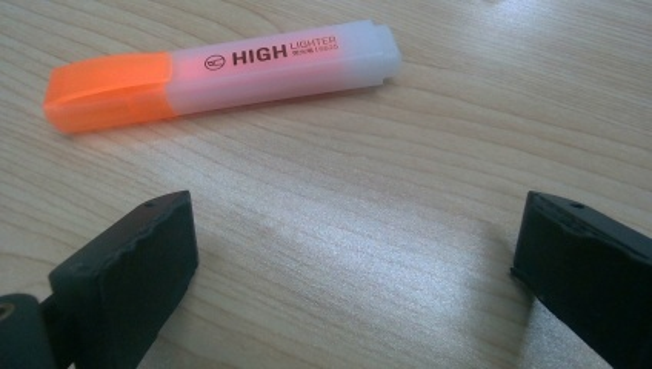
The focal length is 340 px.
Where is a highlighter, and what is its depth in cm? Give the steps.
Location: (116, 89)
Edges: (45, 101), (395, 46)
Size in the image = sqrt((395 - 45)^2 + (101 - 46)^2) = 354 px
True size: about 11.9 cm
Distance from the camera = focal length * true size / size in the image = 340 * 11.9 / 354 = 11.4 cm
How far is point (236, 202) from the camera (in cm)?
10.7
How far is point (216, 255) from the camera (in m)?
0.10
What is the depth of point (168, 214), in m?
0.07
